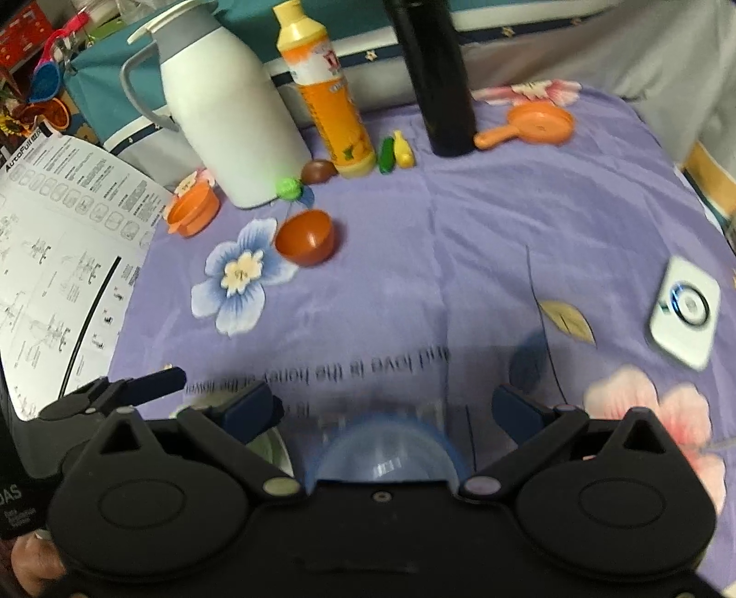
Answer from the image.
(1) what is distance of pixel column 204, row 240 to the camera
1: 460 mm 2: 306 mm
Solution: 1
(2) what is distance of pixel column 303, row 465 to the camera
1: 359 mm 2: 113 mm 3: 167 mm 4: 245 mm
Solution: 4
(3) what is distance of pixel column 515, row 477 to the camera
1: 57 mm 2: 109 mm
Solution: 1
